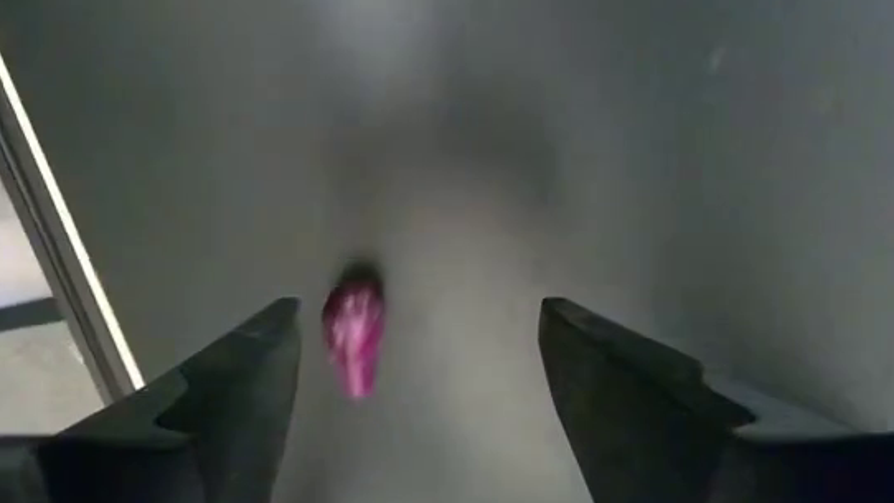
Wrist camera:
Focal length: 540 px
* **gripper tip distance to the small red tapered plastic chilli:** 0.109 m
